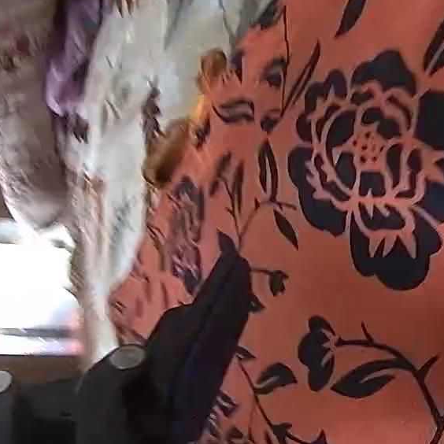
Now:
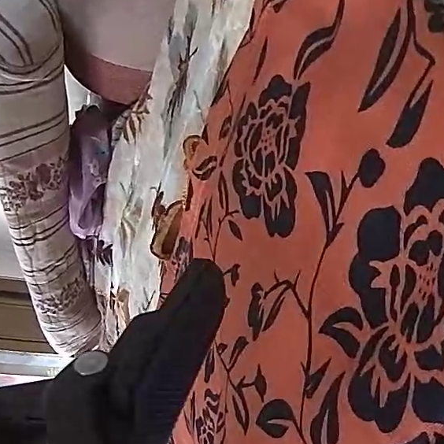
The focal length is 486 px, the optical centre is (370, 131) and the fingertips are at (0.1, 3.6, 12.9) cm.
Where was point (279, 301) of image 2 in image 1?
[380, 373]
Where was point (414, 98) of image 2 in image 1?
out of view
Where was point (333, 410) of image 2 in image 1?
out of view
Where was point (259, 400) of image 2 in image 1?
out of view
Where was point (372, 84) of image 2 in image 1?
out of view
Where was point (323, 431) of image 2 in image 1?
out of view
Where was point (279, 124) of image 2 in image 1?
[393, 136]
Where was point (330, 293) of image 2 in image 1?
out of view
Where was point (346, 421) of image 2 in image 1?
out of view
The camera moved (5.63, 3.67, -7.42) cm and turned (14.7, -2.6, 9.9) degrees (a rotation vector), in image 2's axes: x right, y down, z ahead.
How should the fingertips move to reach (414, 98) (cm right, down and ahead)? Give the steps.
In image 1: out of view, so can't triangulate
Depth ≈ 13.2 cm
Right of the camera = (x − centre x) × depth ÷ focal length = (414 − 370) × 13.2 ÷ 486 = 1.2 cm
Down from the camera = (y − centre y) × depth ÷ focal length = (98 − 131) × 13.2 ÷ 486 = -0.9 cm
From the fingertips = (right, down, depth) − fingertips = (1.2, -0.9, 13.2) − (0.1, 3.6, 12.9) = (1.1, -4.5, 0.3) cm
Would the fingertips close on that exact spot? no
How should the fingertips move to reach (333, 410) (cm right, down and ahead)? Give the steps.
In image 1: out of view, so can't triangulate
Depth ≈ 13.6 cm
Right of the camera ≈ -1.2 cm
Down from the camera ≈ 8.9 cm
From the fingertips = (right, down, depth) − fingertips = (-1.2, 8.9, 13.6) − (0.1, 3.6, 12.9) = (-1.3, 5.3, 0.7) cm
Would the fingertips close on that exact spot? no
